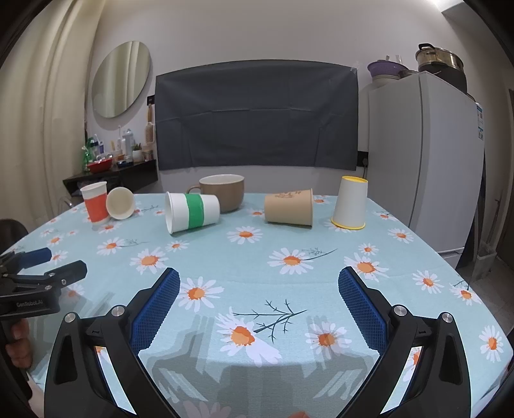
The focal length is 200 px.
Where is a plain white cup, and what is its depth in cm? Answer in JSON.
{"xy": [120, 204], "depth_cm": 38.6}
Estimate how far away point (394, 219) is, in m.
0.387
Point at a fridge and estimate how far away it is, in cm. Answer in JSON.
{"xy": [407, 118], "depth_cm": 54.9}
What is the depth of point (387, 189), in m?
0.777
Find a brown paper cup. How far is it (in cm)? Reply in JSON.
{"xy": [291, 206], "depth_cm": 33.9}
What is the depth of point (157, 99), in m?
0.935
